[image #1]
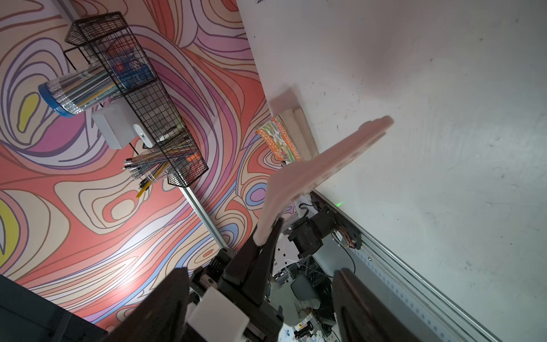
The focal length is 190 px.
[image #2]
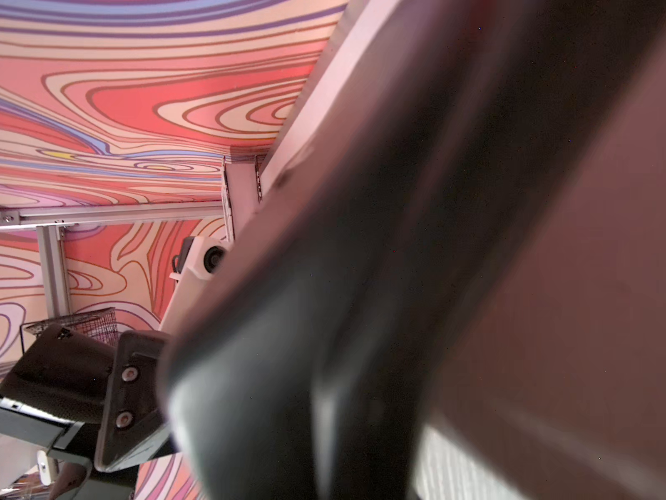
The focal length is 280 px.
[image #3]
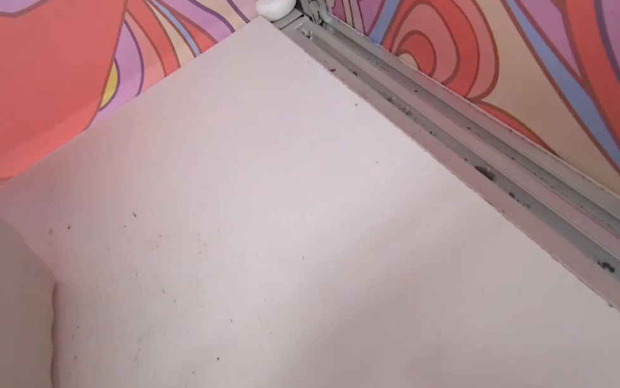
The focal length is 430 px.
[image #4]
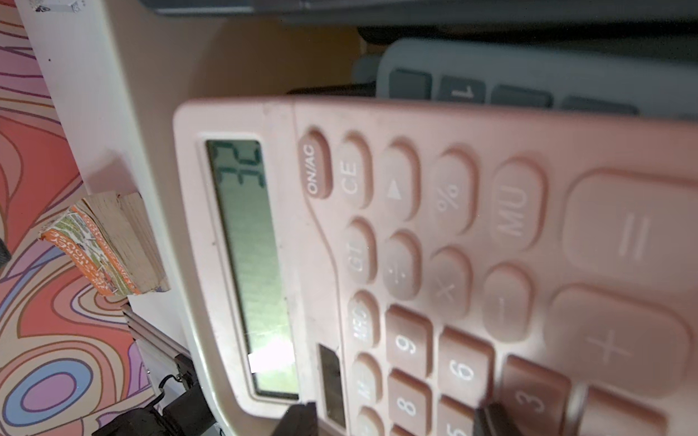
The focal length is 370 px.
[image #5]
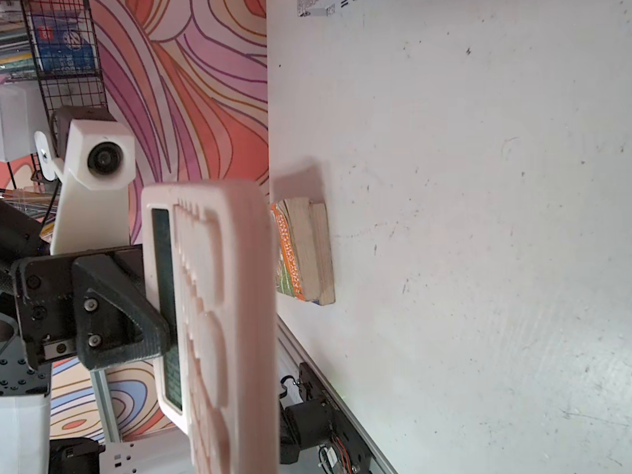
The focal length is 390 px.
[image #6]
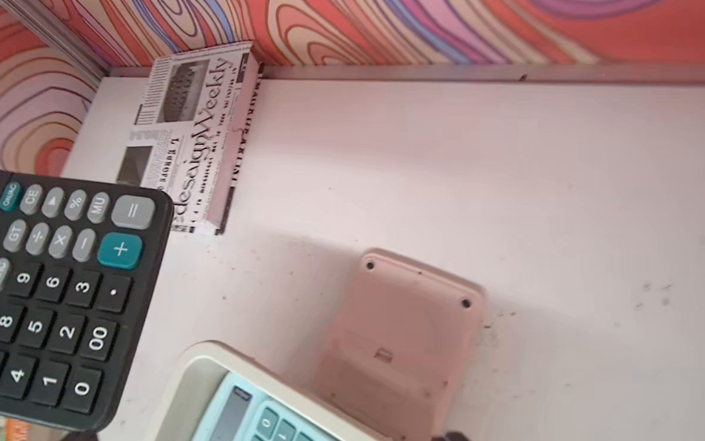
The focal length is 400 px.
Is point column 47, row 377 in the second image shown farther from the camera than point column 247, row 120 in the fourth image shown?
yes
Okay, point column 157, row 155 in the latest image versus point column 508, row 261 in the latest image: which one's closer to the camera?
point column 508, row 261 in the latest image
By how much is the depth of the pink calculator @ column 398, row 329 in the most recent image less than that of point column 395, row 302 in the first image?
89 millimeters
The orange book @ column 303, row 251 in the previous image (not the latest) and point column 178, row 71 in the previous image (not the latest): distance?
around 372 millimeters
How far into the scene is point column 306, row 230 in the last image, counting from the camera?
around 471 millimeters
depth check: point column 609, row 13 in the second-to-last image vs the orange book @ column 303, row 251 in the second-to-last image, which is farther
the orange book @ column 303, row 251 in the second-to-last image
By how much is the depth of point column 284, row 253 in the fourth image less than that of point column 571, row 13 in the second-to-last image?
139 millimeters
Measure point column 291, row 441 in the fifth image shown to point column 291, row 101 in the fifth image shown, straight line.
around 469 millimeters
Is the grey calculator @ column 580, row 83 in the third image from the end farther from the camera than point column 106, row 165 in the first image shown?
no
